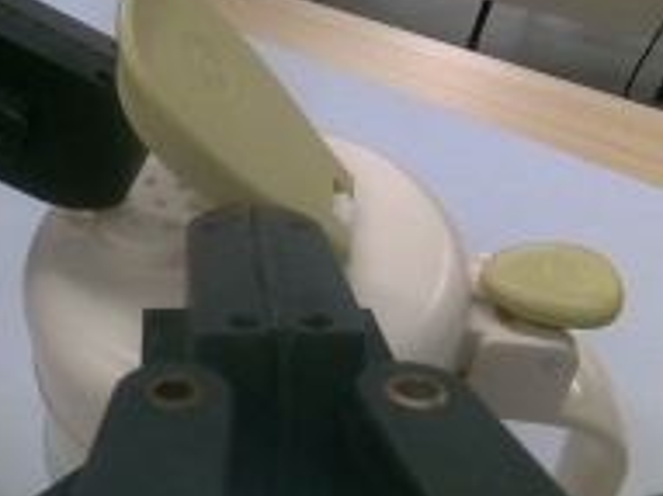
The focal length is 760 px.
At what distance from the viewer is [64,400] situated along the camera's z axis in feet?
0.334

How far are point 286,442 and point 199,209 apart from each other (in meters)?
0.059

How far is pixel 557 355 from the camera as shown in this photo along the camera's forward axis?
0.434ft

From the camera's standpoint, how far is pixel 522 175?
348 mm

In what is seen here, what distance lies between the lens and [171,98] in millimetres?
95

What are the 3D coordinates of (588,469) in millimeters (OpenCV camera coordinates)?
(45, 40, 149)

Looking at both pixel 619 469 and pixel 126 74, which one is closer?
pixel 126 74

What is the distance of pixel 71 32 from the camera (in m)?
0.111

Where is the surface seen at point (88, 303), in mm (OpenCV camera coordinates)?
(-35, 8, 104)

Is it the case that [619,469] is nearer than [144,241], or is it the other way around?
[144,241]

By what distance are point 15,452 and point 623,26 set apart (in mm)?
1428

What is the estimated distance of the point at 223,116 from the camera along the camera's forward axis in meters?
0.104

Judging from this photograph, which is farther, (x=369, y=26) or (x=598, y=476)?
(x=369, y=26)

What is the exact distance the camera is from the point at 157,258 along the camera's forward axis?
11.4 centimetres

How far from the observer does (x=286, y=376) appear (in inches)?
2.83

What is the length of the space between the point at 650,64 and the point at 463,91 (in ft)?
4.217

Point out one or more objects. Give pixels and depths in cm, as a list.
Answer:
- round yellow knob (553, 282): 13.2 cm

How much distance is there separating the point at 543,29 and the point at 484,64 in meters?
1.363
